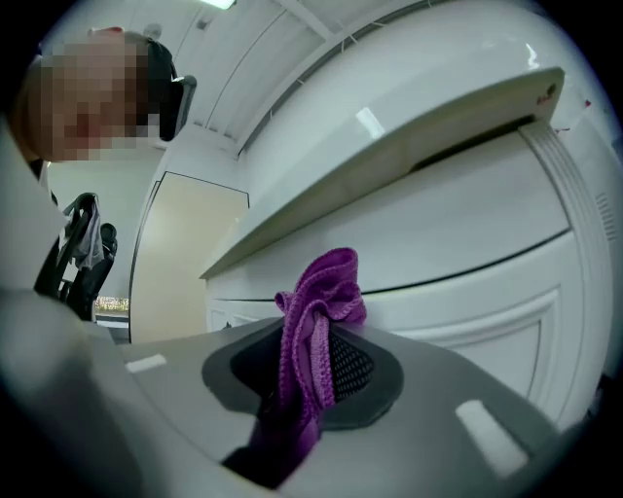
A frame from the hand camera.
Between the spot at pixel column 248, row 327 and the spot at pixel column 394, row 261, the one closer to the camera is the spot at pixel column 248, row 327.
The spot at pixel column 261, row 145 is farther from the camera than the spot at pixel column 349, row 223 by 138 centimeters.
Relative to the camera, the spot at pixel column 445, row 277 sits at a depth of 9 centimeters.
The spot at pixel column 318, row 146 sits 14 centimeters from the camera.
